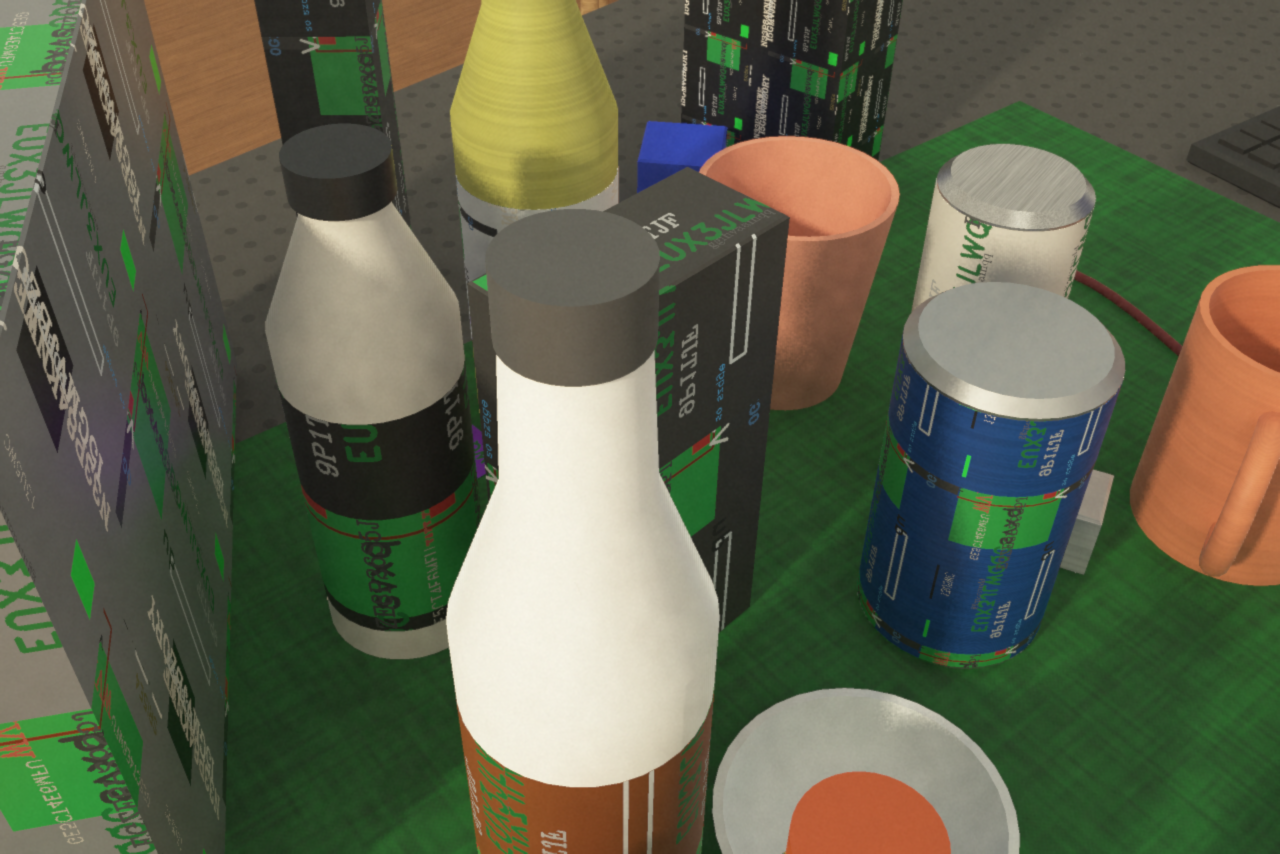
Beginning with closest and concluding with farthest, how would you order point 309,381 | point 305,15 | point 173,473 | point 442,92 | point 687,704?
point 687,704 → point 309,381 → point 173,473 → point 305,15 → point 442,92

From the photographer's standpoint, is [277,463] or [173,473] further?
[277,463]

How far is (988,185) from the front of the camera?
42.4 centimetres

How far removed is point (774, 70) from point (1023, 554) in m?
0.317

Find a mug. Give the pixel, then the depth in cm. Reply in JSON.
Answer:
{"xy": [1218, 436], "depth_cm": 44.1}

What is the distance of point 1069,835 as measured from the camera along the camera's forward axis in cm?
39.2

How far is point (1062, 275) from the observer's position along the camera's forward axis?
1.410 ft

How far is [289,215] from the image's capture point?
66.0cm

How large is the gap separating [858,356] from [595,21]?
38.5cm

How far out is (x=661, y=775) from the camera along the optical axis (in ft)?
0.912

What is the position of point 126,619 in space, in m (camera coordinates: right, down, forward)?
(-0.124, 0.046, 0.305)

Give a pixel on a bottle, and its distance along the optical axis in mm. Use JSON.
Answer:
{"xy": [373, 395], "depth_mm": 362}

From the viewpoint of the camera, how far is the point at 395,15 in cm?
227.7

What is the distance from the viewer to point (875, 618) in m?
0.444

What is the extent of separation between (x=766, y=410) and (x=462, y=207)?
14.7cm

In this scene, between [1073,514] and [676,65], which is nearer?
[1073,514]

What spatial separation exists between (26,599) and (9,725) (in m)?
0.039

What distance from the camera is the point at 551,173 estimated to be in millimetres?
437

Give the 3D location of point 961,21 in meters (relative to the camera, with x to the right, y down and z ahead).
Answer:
(0.216, -0.273, 0.850)
